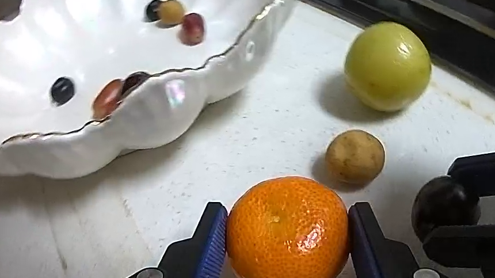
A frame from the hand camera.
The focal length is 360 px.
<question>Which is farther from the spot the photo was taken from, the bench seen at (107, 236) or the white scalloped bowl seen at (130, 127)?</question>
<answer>bench</answer>
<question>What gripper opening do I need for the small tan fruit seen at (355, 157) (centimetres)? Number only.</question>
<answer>2.7</answer>
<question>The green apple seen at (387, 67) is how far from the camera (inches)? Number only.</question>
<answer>6.8</answer>
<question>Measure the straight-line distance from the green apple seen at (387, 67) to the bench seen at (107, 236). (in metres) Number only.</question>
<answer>0.169</answer>
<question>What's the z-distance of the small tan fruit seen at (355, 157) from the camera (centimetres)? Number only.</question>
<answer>15.6</answer>
